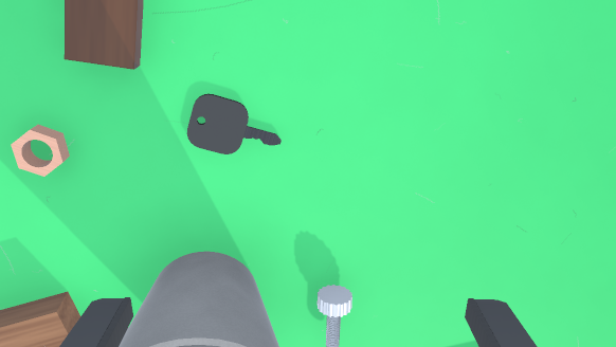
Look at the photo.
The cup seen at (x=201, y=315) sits 7.2in from the camera.
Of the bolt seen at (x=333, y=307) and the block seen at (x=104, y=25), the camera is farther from the bolt.
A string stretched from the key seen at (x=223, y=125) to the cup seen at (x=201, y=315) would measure 3.5in.
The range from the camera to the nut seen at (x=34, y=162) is 8.5in.
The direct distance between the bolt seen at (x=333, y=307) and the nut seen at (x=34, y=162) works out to 6.4in.
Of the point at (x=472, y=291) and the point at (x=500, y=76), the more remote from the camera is the point at (x=472, y=291).
